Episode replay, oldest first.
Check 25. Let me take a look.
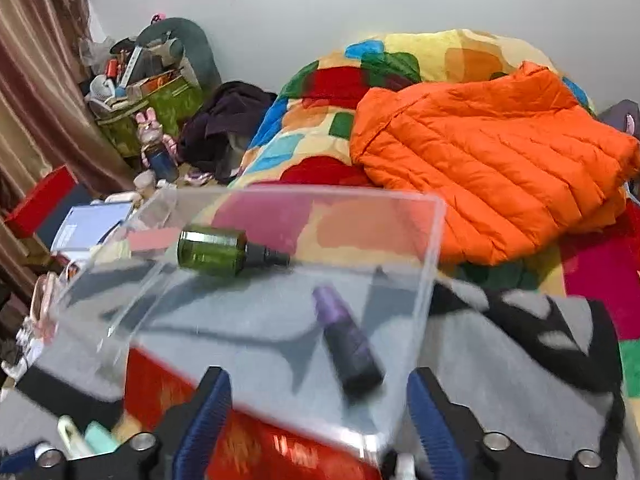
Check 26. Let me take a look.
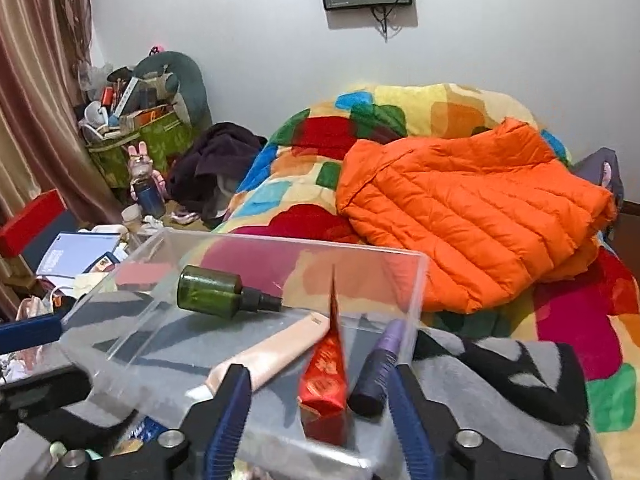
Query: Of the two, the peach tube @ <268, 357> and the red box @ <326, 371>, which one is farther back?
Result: The peach tube
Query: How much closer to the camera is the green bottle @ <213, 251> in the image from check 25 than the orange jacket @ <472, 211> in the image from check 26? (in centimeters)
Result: 15.9 centimeters
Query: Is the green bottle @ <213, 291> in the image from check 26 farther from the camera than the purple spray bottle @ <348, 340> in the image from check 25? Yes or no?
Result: Yes
